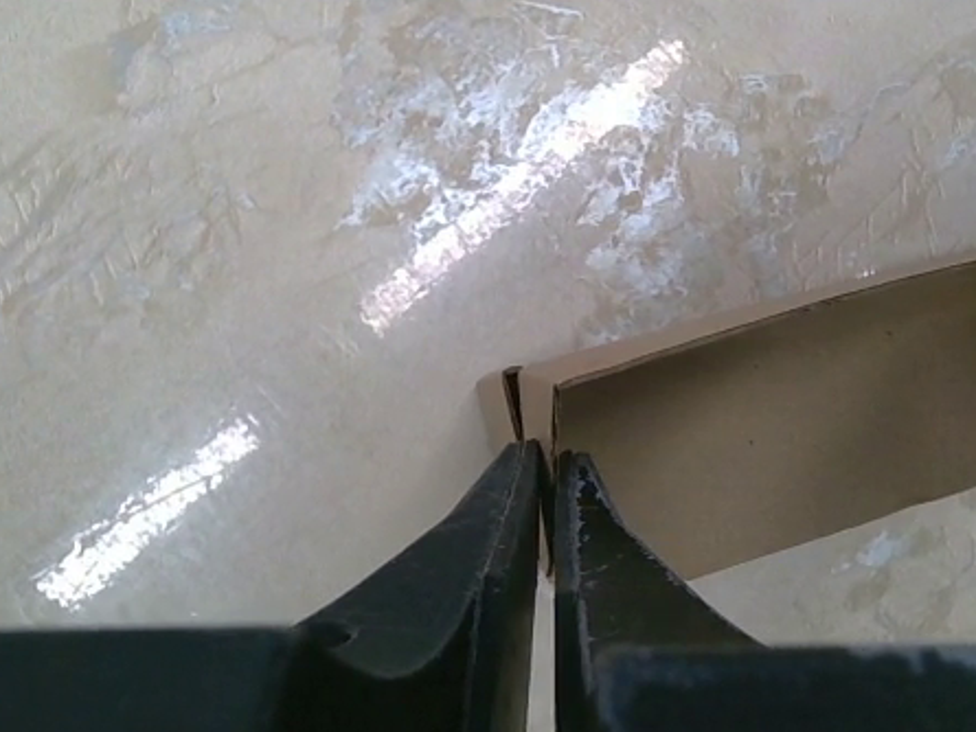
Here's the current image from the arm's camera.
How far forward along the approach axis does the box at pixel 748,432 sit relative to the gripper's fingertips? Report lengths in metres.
0.019m in the pointing direction.

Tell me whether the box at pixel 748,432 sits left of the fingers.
no

